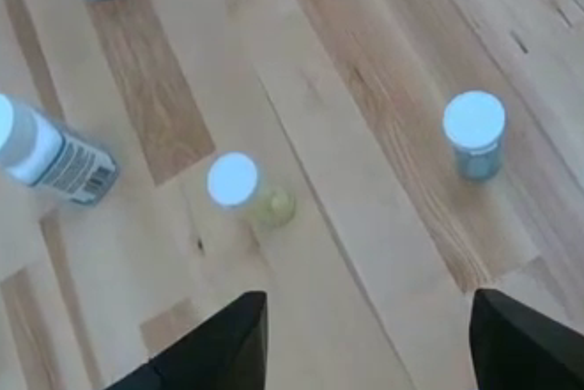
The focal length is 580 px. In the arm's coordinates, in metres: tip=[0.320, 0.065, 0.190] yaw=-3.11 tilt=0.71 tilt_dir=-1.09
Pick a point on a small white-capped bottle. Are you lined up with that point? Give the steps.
Small white-capped bottle: pixel (9, 137)
Spot straight below the gripper: (475, 355)
Gap right in the image ≈ -0.221 m
Gap up in the image ≈ 0.109 m
Image right, in the arm's axes = (cos(yaw), sin(yaw)) = (cos(-3.11), sin(-3.11)) = (-1.000, -0.032)
Image up, in the arm's axes = (-sin(yaw), cos(yaw)) = (0.032, -1.000)
Move = gap right * image right + gap up * image up = -0.221 * (-1.000, -0.032) + 0.109 * (0.032, -1.000) = (0.224, -0.102) m
Goal = tip + move = (0.320, 0.065) + (0.224, -0.102) = (0.544, -0.037) m
Length of the move = sqrt(0.224^2 + (-0.102)^2) = 0.246 m
Lined up (within 0.02 m)? 0.246 >= 0.02, so no
